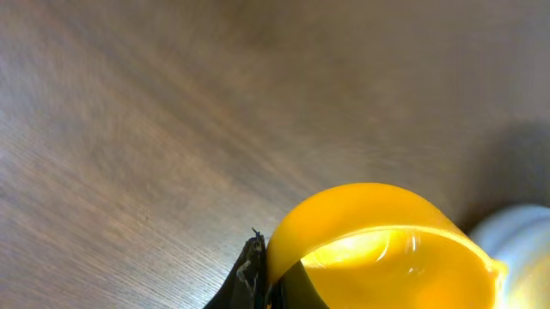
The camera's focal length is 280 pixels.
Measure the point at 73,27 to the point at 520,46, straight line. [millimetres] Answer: About 323 millimetres.
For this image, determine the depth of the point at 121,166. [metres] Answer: 0.169 metres.
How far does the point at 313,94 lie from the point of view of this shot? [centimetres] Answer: Looks like 19.1 centimetres.
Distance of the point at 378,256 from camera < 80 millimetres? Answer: No
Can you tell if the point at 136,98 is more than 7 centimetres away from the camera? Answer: Yes
